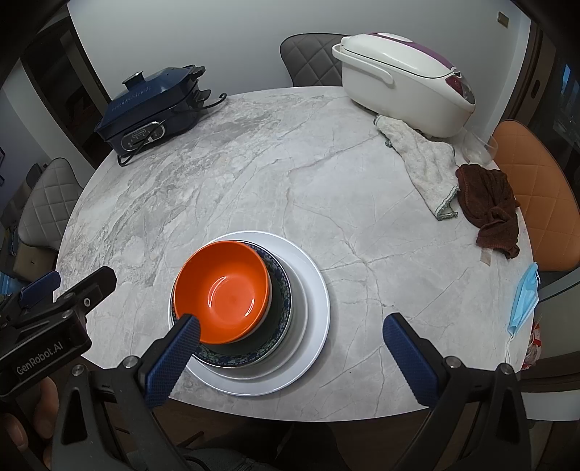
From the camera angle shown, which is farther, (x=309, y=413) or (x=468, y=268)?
(x=468, y=268)

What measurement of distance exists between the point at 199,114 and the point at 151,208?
346 millimetres

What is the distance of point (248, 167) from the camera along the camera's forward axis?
0.40 m

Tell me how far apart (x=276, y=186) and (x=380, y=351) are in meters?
0.30

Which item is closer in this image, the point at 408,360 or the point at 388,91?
the point at 408,360

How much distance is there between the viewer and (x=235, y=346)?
0.22m

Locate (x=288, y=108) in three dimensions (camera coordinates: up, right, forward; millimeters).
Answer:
(365, -8, 488)

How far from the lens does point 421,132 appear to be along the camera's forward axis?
38.6cm

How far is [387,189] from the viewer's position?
1.146 ft

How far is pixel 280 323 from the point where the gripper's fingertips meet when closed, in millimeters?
103

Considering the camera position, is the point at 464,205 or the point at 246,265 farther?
the point at 464,205

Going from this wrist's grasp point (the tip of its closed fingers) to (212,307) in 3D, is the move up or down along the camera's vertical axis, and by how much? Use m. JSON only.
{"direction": "down", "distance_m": 0.029}

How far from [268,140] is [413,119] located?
31.8 cm

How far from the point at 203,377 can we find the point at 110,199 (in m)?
0.51

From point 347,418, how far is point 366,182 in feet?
1.20

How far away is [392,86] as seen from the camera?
0.32 m

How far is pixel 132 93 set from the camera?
35.9cm

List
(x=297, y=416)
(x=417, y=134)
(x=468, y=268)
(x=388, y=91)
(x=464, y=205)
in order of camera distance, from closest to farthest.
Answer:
(x=297, y=416) → (x=468, y=268) → (x=464, y=205) → (x=388, y=91) → (x=417, y=134)

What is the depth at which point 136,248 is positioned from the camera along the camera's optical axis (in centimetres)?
35.4

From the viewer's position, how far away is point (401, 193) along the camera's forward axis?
343 mm

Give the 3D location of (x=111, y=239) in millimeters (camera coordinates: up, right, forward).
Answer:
(25, -401, 374)

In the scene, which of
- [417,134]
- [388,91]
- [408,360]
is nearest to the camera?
[408,360]

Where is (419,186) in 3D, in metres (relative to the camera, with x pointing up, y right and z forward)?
(0.113, 0.224, 0.333)

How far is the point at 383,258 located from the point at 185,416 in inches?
47.04

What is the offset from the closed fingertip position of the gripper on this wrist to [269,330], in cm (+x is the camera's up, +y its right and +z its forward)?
(-4.7, -2.5, 9.3)

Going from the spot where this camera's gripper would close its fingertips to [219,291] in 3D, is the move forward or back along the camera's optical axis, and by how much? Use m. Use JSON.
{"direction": "forward", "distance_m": 0.123}

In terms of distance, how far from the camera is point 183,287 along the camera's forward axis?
9.10 inches
